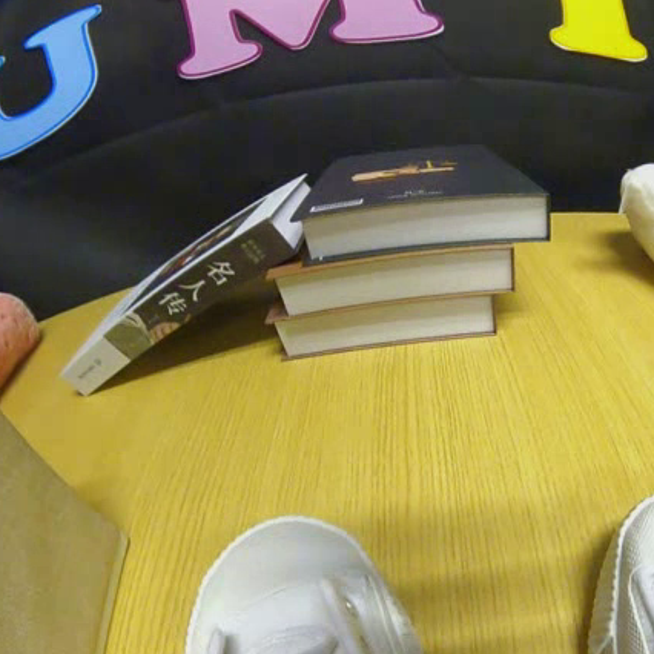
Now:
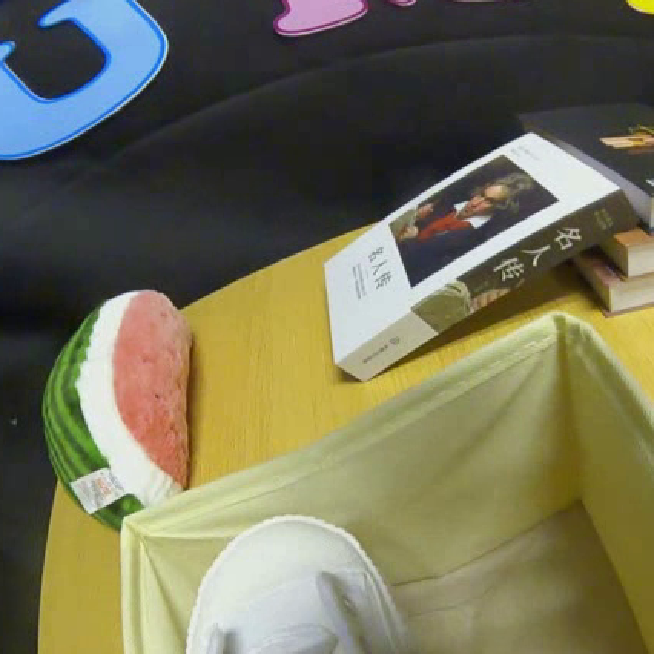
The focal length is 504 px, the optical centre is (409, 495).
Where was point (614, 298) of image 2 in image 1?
[287, 341]
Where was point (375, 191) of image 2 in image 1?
hidden
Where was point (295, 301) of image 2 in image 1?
hidden
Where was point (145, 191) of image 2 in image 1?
[54, 207]
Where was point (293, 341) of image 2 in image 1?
hidden
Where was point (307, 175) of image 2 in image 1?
[176, 213]
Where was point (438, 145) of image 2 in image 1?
hidden
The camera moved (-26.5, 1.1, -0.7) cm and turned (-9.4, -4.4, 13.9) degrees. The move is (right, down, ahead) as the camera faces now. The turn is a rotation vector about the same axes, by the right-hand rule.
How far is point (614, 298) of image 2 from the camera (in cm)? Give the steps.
In image 1: (287, 341)
Lens distortion: too large to triangulate
Depth: about 34.4 cm
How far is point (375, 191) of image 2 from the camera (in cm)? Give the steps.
In image 1: hidden, so can't triangulate
Depth: about 54.3 cm
